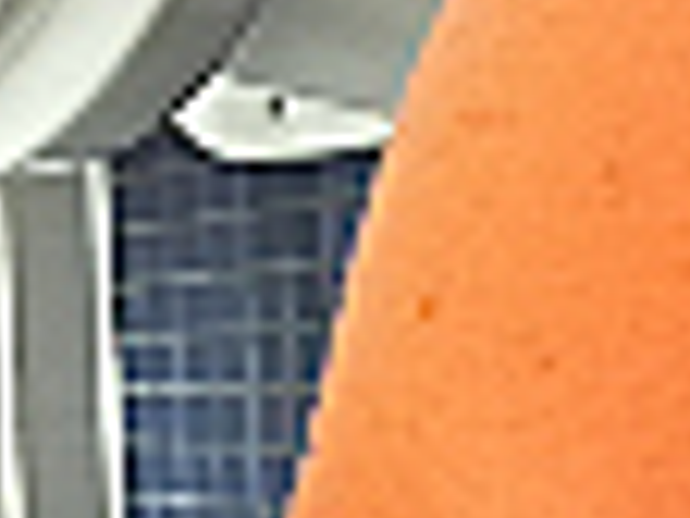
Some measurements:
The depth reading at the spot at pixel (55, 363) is 105.8 cm.
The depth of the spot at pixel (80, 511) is 106.2 cm.
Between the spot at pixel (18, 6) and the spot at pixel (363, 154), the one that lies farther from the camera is the spot at pixel (363, 154).
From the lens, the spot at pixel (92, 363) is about 108.0 cm away.
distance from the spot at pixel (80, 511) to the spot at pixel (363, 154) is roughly 46.5 cm
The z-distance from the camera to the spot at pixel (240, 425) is 96.2 cm.
